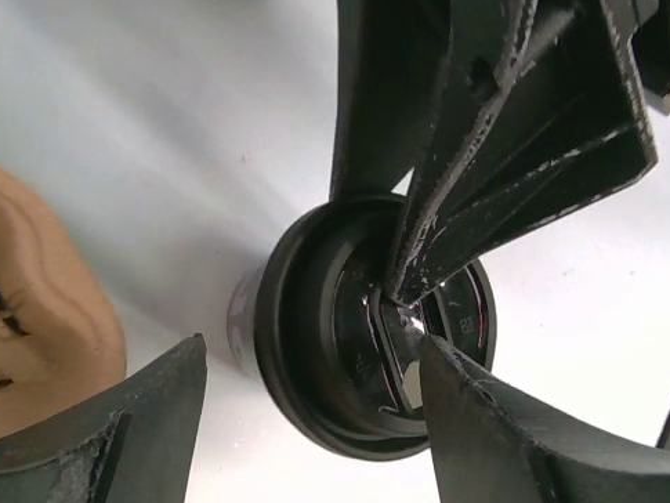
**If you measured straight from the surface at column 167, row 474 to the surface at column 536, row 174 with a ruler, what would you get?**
About 4.5 inches.

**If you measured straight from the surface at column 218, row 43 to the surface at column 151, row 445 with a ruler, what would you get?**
About 8.6 inches.

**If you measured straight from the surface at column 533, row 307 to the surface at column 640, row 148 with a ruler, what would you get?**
About 8.4 inches.

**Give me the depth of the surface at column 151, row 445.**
About 3.9 inches.

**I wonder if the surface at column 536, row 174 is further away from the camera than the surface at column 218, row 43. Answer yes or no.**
No.

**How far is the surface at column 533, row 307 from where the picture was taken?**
About 13.2 inches.

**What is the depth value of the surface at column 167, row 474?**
About 4.3 inches.

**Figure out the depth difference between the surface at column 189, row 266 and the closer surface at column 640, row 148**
About 4.3 inches.

